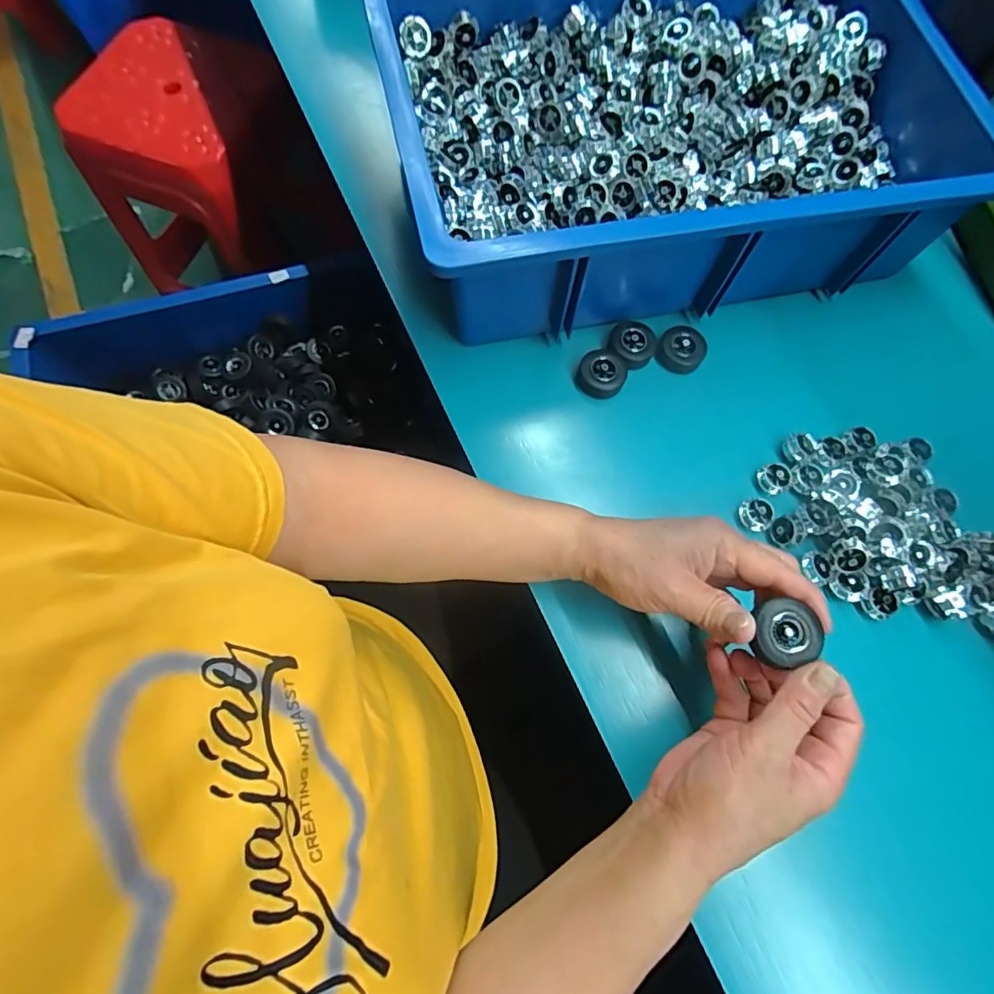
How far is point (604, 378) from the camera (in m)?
0.416
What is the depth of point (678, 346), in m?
0.430
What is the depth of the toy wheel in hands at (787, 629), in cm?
29.1
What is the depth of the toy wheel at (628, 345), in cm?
43.4
